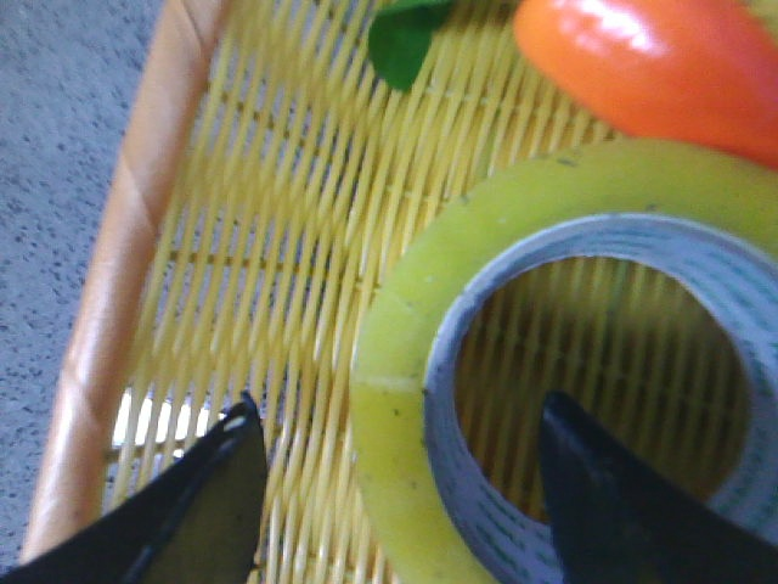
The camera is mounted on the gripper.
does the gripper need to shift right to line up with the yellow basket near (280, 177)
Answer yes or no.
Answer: no
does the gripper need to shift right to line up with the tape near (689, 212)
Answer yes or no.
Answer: yes
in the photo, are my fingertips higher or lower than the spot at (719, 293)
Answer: The fingertips are lower in the photo.
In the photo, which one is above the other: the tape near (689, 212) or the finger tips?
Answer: The tape near (689, 212) appears above the finger tips in the photo.
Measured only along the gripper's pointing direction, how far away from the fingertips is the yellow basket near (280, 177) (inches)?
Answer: 2.6 in along the approach axis.
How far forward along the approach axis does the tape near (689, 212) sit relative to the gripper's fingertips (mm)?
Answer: 23 mm forward.
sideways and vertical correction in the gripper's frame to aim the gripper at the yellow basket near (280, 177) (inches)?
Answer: Move 1.2 in left and 1.6 in up.
